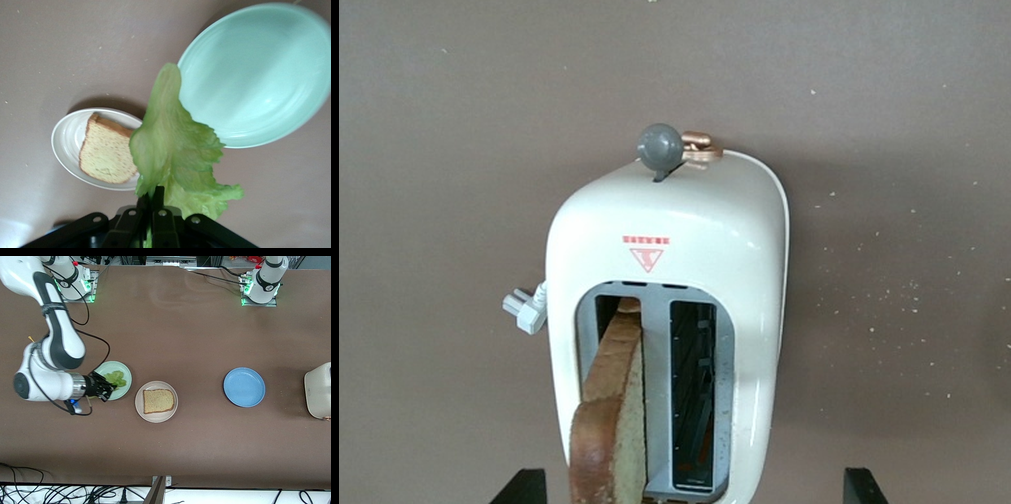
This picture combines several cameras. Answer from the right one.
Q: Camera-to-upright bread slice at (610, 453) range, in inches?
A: 8.7 inches.
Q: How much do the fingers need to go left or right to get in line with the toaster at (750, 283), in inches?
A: Right 0.8 inches.
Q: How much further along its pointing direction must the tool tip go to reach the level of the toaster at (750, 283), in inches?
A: 3.8 inches.
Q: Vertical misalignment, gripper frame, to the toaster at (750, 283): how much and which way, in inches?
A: Up 2.2 inches.
